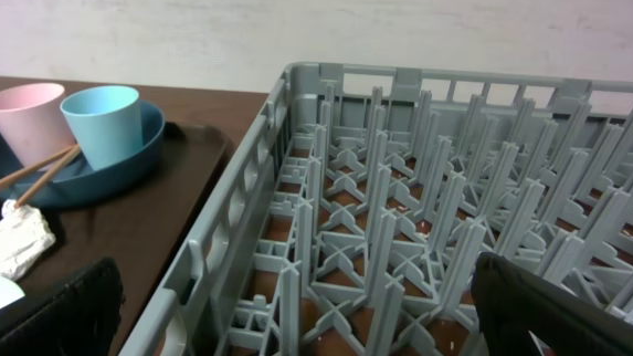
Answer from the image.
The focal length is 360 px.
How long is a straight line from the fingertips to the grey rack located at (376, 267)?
The gap is 166 millimetres.
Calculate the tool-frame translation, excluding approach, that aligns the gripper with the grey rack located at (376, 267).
Move the gripper 59 millimetres right and 99 millimetres down.
